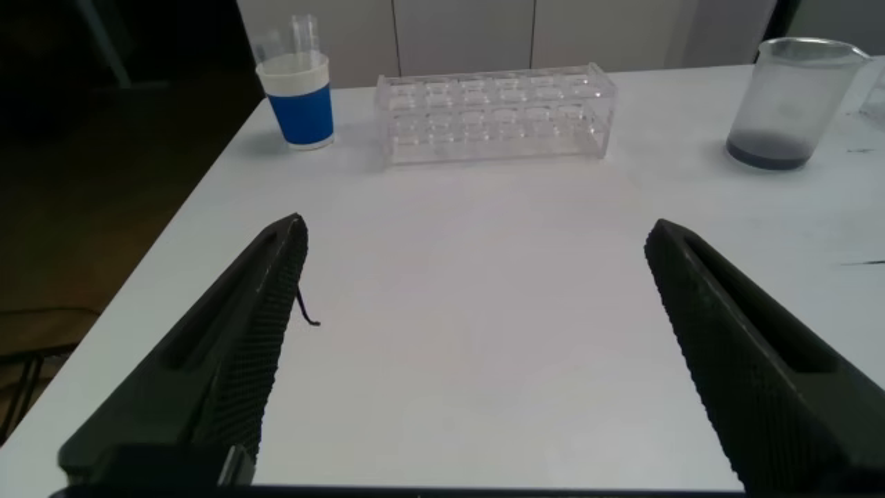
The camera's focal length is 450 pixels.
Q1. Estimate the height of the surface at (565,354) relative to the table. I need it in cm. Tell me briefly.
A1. It's 0.0 centimetres up.

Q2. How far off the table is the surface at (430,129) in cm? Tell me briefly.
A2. Its height is 3.8 centimetres.

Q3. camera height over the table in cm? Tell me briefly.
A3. It's 24.7 centimetres up.

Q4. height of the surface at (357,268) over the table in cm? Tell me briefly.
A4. It's 0.0 centimetres up.

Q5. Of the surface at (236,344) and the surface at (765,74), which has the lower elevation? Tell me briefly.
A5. It's the surface at (765,74).

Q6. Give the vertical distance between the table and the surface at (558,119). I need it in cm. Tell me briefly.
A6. It's 4.2 centimetres up.

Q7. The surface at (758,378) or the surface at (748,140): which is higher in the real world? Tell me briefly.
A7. It's the surface at (758,378).

